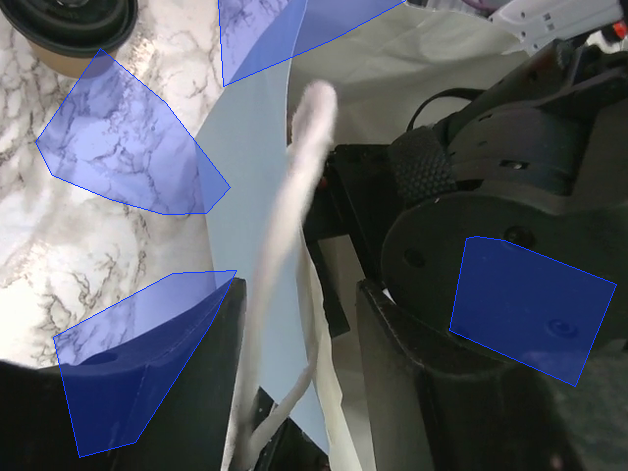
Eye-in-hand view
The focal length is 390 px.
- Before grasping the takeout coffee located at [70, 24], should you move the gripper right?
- no
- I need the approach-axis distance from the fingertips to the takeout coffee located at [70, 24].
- 0.197 meters
